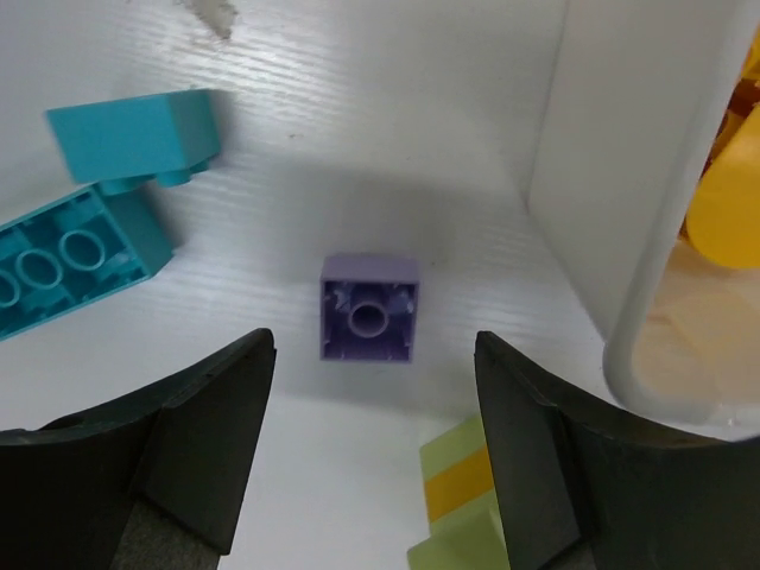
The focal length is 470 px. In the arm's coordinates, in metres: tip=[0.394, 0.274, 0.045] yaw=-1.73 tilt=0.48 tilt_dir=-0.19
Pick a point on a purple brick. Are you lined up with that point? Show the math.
Purple brick: pixel (368, 290)
Where the gripper would land: (372, 333)
Error right in the image ≈ -0.001 m
Error up in the image ≈ 0.014 m
Image right, in the arm's axes = (cos(yaw), sin(yaw)) = (cos(-1.73), sin(-1.73)) = (-0.159, -0.987)
Image up, in the arm's axes = (-sin(yaw), cos(yaw)) = (0.987, -0.159)
Move = error right · image right + error up · image up = -0.001 · (-0.159, -0.987) + 0.014 · (0.987, -0.159) = (0.014, -0.001) m
Target = tip + move = (0.394, 0.274) + (0.014, -0.001) = (0.408, 0.273) m
Distance to move = √(0.014² + (-0.001)²) = 0.014 m
Lined up (within 0.02 m)? 0.014 < 0.02, so yes
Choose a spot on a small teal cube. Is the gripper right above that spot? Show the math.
Small teal cube: pixel (120, 143)
Where the gripper would land: (372, 333)
Error right in the image ≈ -0.065 m
Error up in the image ≈ 0.063 m
Image right, in the arm's axes = (cos(yaw), sin(yaw)) = (cos(-1.73), sin(-1.73)) = (-0.159, -0.987)
Image up, in the arm's axes = (-sin(yaw), cos(yaw)) = (0.987, -0.159)
Move = error right · image right + error up · image up = -0.065 · (-0.159, -0.987) + 0.063 · (0.987, -0.159) = (0.073, 0.054) m
Target = tip + move = (0.394, 0.274) + (0.073, 0.054) = (0.467, 0.328) m
Distance to move = √(0.073² + 0.054²) = 0.091 m
Lined up (within 0.02 m)? 0.091 ≥ 0.02, so no
